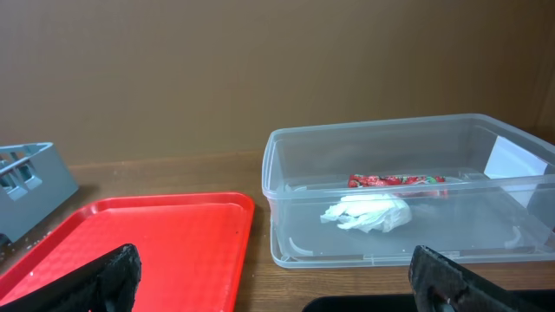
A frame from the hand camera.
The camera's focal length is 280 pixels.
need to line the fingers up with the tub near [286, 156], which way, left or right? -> right
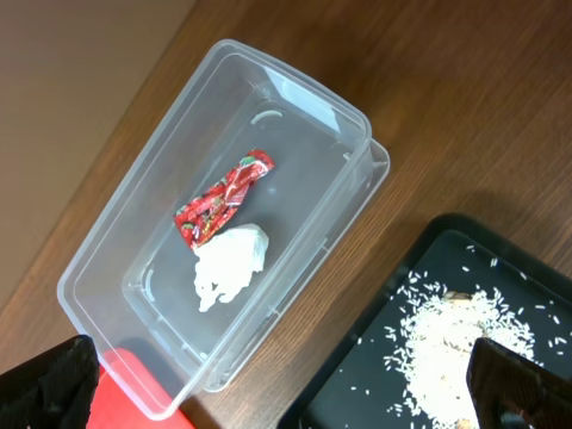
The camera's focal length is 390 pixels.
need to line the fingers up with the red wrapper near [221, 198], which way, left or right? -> left
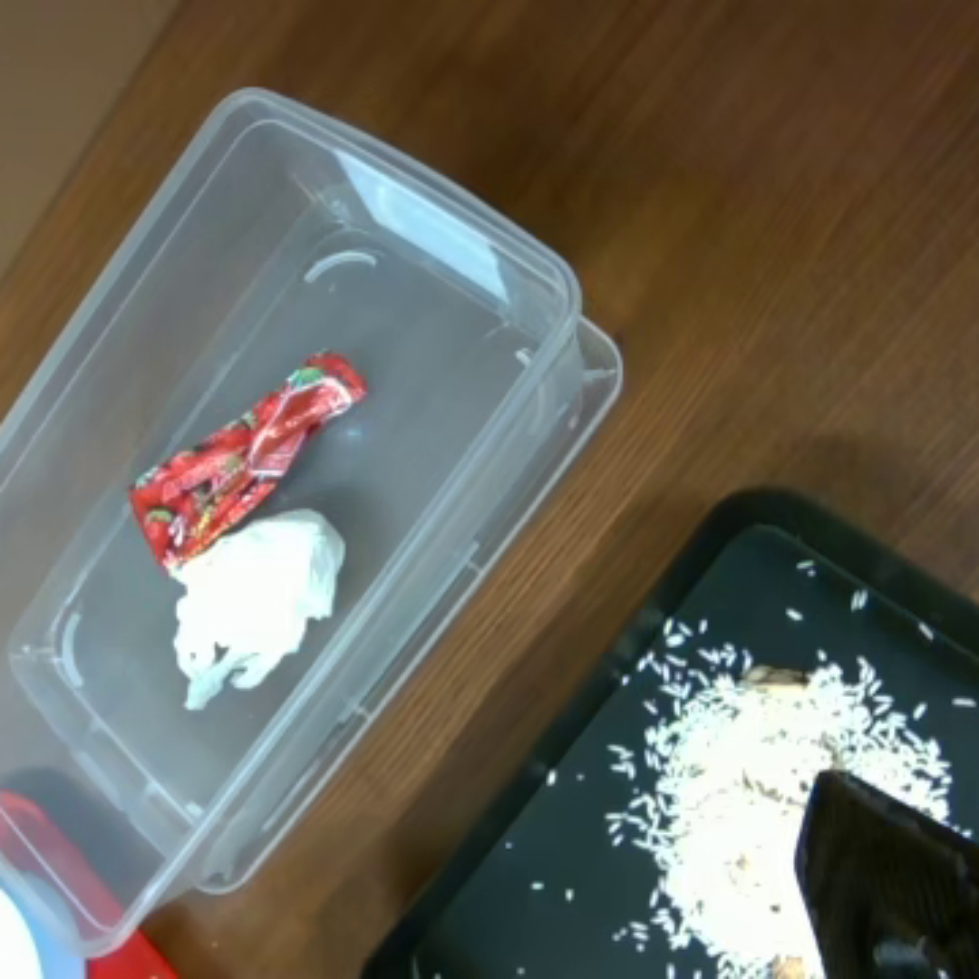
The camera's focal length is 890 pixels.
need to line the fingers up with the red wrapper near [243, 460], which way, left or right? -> left
